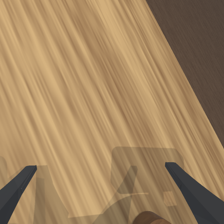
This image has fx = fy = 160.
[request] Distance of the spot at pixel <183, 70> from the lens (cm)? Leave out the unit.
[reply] 149.9
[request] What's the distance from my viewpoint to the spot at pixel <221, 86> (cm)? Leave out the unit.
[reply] 164.1
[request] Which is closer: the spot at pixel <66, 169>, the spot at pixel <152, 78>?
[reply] spot at pixel <66, 169>
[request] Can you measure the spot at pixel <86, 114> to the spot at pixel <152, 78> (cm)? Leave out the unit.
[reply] 10.0
